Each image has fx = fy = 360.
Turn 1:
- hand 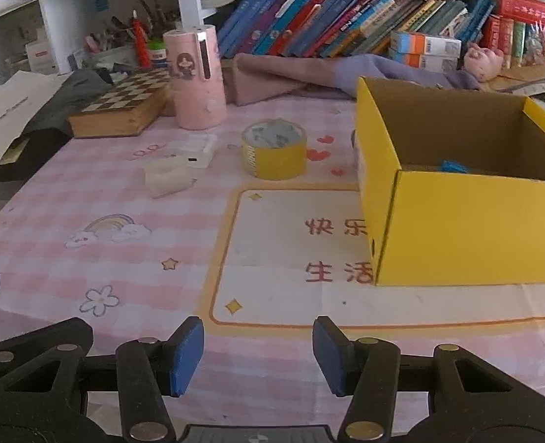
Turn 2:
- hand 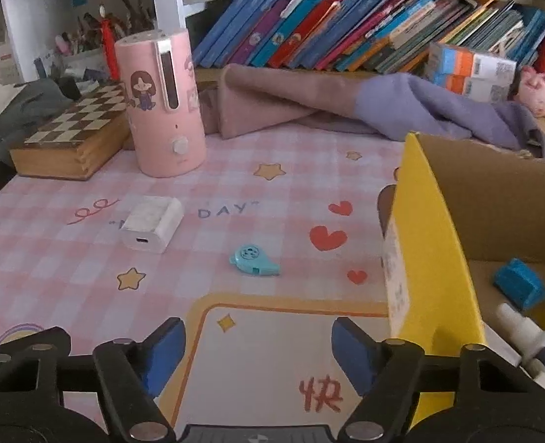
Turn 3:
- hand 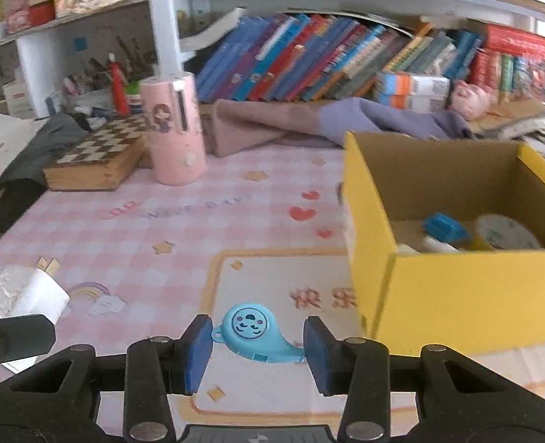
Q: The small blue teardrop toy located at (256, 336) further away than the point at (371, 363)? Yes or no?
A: yes
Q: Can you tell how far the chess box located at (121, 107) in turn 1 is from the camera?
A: 569 mm or so.
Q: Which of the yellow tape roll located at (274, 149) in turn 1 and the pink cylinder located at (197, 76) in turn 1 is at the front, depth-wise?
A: The yellow tape roll, it seems.
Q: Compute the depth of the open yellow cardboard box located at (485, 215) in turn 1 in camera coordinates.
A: Depth: 250 mm.
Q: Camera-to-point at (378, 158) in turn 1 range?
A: Roughly 303 mm from the viewpoint.
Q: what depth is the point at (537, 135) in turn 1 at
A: I'd estimate 359 mm.
